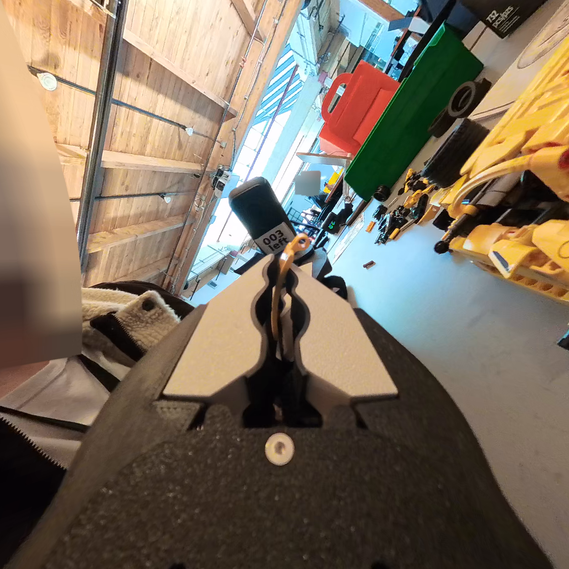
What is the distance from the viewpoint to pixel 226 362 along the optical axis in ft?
0.24

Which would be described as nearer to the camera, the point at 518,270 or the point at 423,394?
the point at 423,394

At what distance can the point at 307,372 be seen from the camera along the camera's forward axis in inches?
2.74

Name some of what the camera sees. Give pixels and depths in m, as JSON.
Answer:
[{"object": "car", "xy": [508, 215], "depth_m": 0.116}, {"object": "green box", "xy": [415, 101], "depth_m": 0.454}]

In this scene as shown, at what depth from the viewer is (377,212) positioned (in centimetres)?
46.8

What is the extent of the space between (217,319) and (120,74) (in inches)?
154.31

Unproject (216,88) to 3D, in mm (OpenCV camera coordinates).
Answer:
(-1192, -3432, 4185)

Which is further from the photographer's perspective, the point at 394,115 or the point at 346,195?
the point at 346,195

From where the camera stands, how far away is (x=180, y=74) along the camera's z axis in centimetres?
305.4

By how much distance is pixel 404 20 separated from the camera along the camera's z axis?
2.63 meters

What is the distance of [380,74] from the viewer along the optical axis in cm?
89.6

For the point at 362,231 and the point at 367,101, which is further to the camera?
the point at 367,101

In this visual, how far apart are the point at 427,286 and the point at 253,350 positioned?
0.634ft

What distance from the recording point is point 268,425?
214 millimetres

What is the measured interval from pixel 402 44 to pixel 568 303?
4.59 m

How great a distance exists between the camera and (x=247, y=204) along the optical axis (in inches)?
9.22

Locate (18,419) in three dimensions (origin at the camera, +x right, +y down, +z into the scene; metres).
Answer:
(-0.238, 0.121, 0.213)

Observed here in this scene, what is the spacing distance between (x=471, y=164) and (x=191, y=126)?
16.802ft
